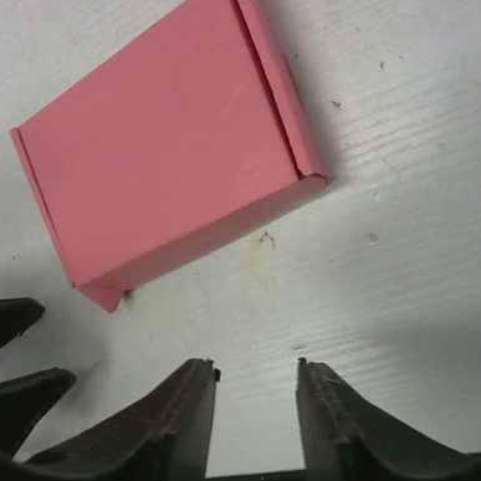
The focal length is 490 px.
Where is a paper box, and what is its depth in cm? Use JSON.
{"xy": [180, 144], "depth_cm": 18.7}
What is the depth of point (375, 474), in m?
0.061
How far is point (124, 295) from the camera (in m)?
0.248
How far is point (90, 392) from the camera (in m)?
0.270
